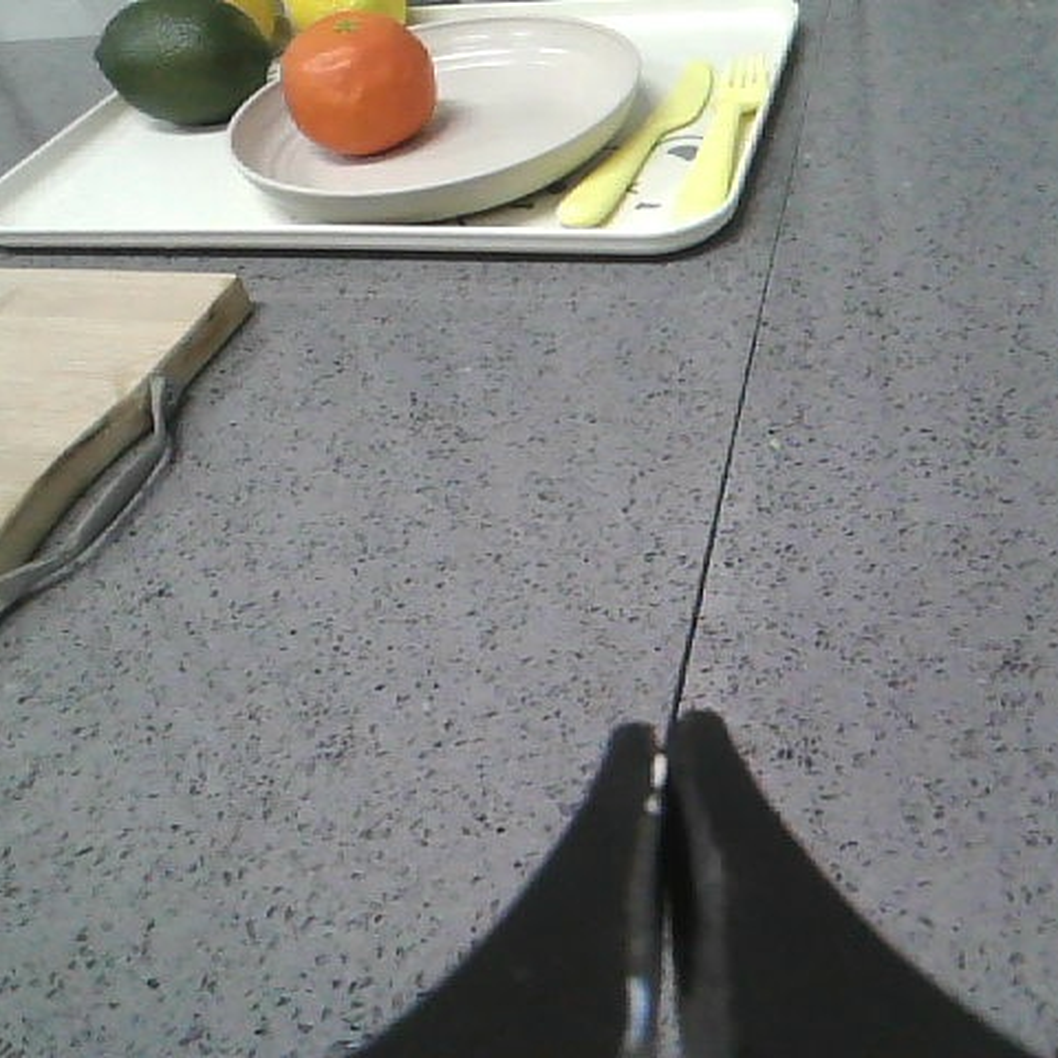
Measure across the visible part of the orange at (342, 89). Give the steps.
Actual size ~ 7.0 cm
Edges: (292, 115), (424, 49)
Size in the image = sqrt((424 - 292)**2 + (115 - 49)**2) = 148 px
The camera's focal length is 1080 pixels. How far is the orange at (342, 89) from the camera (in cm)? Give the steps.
Depth = focal length * actual size / size in the image = 1080 * 7.0 / 148 = 51.1 cm
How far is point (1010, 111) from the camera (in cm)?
51.3
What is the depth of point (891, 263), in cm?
42.9
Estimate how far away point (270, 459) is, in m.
0.380
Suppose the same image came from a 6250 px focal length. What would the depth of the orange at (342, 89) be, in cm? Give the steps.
Depth = focal length * actual size / size in the image = 6250 * 7.0 / 148 = 295.6 cm
